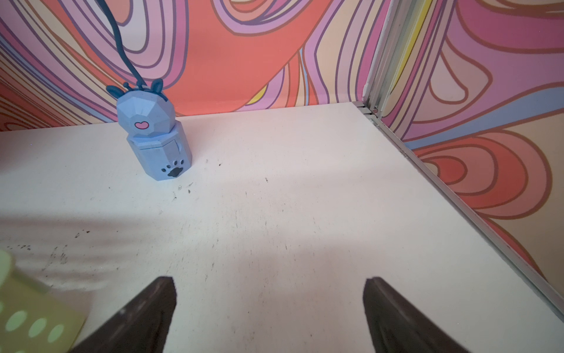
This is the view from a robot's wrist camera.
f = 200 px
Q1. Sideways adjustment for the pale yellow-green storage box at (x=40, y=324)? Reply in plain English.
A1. I'd say 0.143 m to the left.

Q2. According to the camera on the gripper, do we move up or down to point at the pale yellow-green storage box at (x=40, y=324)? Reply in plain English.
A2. Down, as the camera sees it.

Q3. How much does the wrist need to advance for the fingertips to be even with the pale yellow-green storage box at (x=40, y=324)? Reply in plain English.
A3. That'd be 0.006 m.

